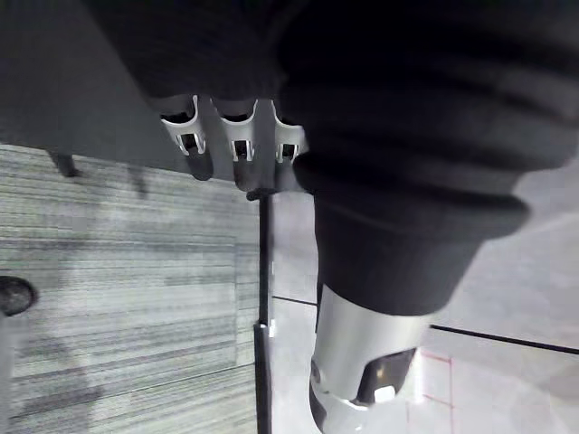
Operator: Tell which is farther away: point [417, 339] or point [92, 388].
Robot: point [92, 388]
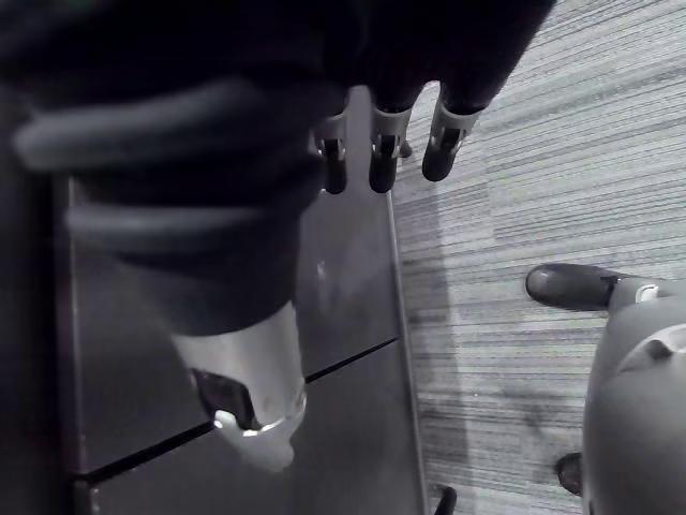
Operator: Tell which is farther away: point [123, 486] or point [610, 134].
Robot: point [610, 134]
